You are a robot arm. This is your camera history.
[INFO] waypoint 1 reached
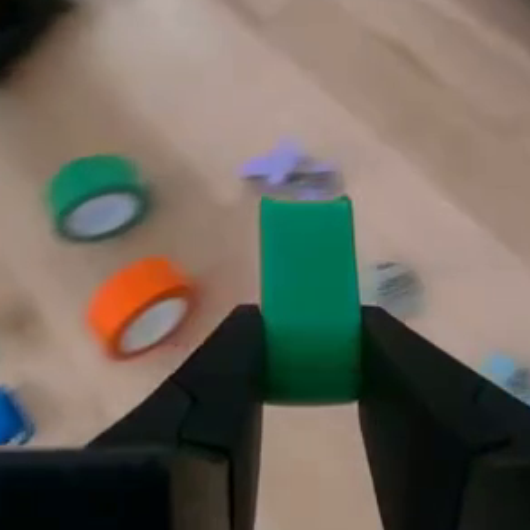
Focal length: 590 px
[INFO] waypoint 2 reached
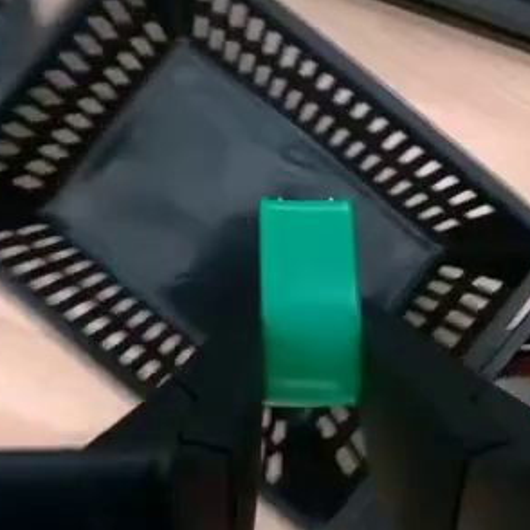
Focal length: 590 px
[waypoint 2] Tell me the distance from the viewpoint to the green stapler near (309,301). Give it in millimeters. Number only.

100

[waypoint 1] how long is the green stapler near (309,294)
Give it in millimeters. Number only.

36

